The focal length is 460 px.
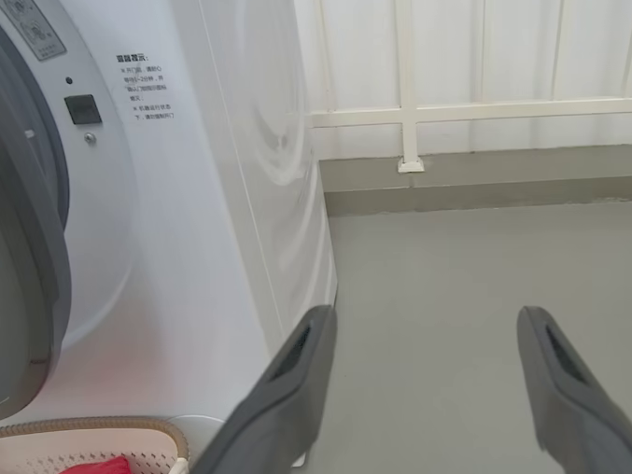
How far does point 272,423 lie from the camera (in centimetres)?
7.2

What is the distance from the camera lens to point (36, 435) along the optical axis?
543 millimetres

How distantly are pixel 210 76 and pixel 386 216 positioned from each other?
834 millimetres

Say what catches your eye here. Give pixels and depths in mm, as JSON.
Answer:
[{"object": "washing machine", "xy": [234, 144], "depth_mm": 412}]

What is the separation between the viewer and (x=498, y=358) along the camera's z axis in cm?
67.0

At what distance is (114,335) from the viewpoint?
0.473 meters

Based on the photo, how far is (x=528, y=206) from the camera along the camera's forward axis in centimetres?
110.7

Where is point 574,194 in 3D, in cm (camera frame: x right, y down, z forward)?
(66.8, -11.3, 109.5)

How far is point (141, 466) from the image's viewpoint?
524 millimetres

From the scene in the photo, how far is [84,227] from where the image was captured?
44.2 centimetres

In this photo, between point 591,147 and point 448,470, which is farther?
point 591,147

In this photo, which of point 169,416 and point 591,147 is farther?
point 591,147

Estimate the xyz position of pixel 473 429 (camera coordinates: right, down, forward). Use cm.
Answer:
(20.3, 25.5, 56.9)

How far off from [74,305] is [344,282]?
1.746ft

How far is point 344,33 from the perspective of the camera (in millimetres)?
1105

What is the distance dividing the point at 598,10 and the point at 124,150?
114.7cm

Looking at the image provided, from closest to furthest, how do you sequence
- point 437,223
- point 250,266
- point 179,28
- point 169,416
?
point 179,28 → point 250,266 → point 169,416 → point 437,223

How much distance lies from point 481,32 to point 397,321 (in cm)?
76.4
